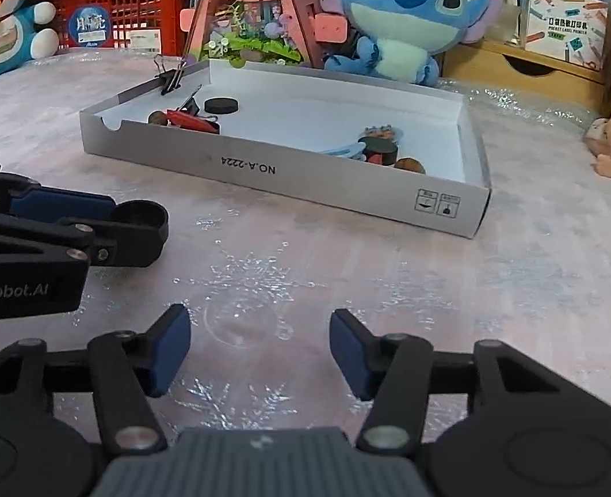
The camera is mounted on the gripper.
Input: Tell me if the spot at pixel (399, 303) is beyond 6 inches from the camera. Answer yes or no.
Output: yes
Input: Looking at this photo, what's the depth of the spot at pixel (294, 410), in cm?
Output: approximately 15.6 centimeters
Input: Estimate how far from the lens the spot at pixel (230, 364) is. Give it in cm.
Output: approximately 17.0 centimeters
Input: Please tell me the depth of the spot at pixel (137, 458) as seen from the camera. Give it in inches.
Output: approximately 2.0 inches
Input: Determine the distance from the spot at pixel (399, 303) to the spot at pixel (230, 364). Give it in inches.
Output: approximately 3.5 inches
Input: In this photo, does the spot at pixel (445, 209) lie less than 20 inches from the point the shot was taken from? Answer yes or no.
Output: yes
